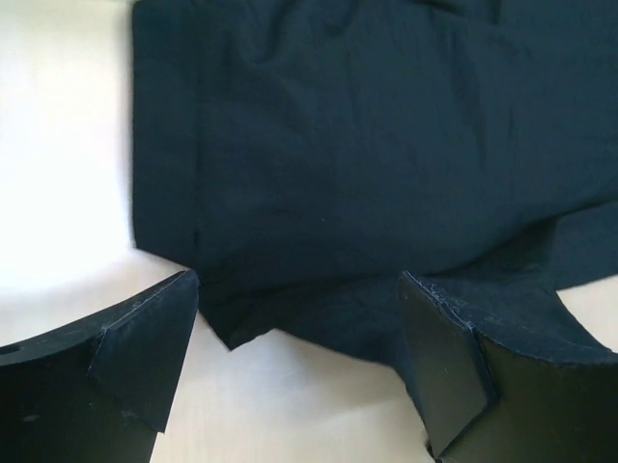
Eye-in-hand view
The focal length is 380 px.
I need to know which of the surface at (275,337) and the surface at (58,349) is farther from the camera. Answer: The surface at (275,337)
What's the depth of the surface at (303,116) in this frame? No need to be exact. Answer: 27 cm
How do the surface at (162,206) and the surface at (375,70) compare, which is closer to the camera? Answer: The surface at (162,206)
